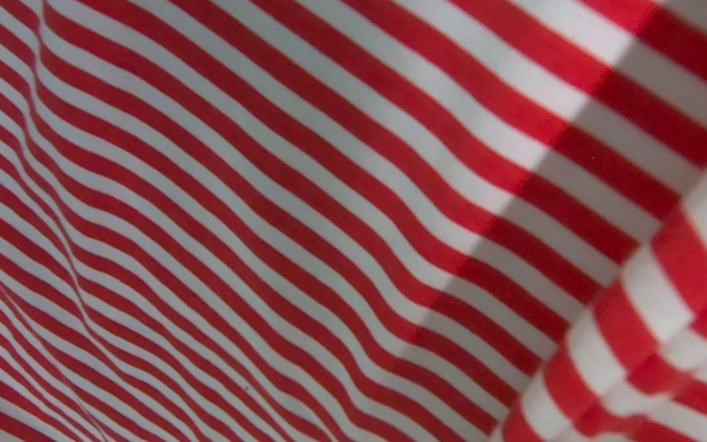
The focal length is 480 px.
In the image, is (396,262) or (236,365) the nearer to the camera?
(396,262)

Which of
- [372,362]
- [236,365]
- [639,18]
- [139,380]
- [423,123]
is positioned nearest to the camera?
[639,18]

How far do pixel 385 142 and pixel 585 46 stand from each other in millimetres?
41

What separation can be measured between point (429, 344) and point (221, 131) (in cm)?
6.7

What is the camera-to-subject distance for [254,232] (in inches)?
5.00

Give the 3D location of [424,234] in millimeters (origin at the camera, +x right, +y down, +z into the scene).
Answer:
(15, 3, 100)

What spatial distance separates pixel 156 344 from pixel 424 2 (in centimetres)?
12.7

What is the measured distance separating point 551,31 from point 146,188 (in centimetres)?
11.0

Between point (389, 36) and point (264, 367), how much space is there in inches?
3.54

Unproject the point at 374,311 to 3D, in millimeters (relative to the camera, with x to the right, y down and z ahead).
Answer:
(5, 20, 113)

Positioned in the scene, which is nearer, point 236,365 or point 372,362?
point 372,362

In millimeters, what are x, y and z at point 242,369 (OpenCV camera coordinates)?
(-31, 41, 144)

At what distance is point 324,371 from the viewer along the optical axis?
0.127 metres

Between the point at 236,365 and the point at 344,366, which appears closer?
the point at 344,366

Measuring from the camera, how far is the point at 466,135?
3.46 inches

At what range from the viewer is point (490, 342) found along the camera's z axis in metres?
0.098

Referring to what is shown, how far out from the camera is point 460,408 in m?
0.106

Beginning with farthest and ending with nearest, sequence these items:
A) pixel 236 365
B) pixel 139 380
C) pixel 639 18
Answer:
1. pixel 139 380
2. pixel 236 365
3. pixel 639 18

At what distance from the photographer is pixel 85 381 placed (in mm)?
194

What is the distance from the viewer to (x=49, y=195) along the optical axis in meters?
0.169

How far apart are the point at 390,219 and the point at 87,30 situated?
0.292ft

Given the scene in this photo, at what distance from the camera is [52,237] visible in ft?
0.580

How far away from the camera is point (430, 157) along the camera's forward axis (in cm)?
9.4
